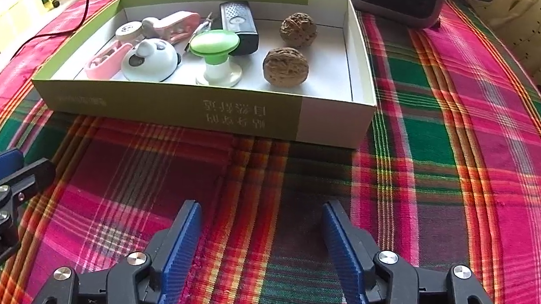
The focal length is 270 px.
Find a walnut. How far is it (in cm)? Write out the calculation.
Pixel: (286, 68)
Endpoints: (263, 67), (308, 67)
Apparent span = 308 - 263 = 45 px
Physical span: about 2.9 cm
Distance from the camera = focal length * physical span / apparent span = 270 * 2.9 / 45 = 17.4 cm
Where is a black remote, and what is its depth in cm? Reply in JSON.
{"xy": [235, 14], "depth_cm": 20.3}
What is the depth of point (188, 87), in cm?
12.9
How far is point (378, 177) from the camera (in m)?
0.136
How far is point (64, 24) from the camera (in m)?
0.294
